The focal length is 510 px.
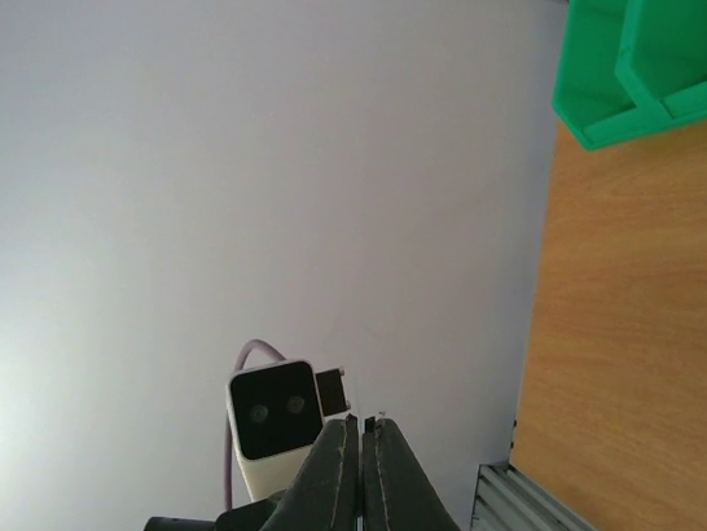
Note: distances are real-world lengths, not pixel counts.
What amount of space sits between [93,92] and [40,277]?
0.824ft

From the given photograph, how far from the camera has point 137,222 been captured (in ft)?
2.208

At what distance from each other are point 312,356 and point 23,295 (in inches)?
14.98

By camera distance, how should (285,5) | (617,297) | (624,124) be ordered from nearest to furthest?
1. (624,124)
2. (617,297)
3. (285,5)

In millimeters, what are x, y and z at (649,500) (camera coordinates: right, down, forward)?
(249, 197, 421)

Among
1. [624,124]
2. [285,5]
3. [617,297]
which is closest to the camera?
[624,124]

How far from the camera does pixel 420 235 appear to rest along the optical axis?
28.71 inches

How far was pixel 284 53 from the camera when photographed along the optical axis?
2.326 feet

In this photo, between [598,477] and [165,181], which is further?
[165,181]

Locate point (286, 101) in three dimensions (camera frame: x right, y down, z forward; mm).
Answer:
(-93, -228, 708)

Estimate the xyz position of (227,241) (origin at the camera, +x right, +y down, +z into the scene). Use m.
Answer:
(-0.171, -0.032, 0.691)

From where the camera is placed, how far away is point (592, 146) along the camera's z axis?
536mm

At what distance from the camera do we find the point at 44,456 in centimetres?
65.4

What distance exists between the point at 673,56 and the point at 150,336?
652 millimetres

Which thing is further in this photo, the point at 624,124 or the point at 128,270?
the point at 128,270

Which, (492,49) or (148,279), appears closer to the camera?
(148,279)

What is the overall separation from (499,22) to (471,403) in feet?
1.857

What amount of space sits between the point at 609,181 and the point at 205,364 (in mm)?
545

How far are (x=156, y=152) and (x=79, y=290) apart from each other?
20.7cm

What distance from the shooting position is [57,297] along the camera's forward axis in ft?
2.153

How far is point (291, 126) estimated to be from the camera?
2.322 ft

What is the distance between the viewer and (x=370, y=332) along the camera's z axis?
71.8 cm

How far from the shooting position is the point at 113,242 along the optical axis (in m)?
0.668
